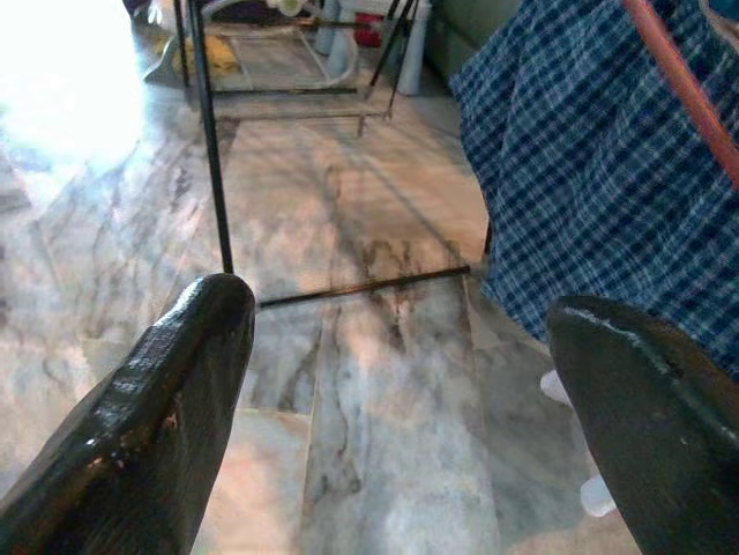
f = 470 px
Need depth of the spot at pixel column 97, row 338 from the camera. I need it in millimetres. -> The spot at pixel column 97, row 338 sits about 796 millimeters away.
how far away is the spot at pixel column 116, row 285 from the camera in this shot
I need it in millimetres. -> The spot at pixel column 116, row 285 sits about 871 millimeters away.
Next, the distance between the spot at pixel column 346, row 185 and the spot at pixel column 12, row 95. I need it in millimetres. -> I get 865 millimeters.
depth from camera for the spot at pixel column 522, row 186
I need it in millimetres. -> 443 millimeters or so.
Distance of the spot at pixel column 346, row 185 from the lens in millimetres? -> Close to 1183 millimeters.
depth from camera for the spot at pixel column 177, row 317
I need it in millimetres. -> Roughly 75 millimeters.
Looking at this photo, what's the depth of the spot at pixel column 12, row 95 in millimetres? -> Around 1163 millimeters.
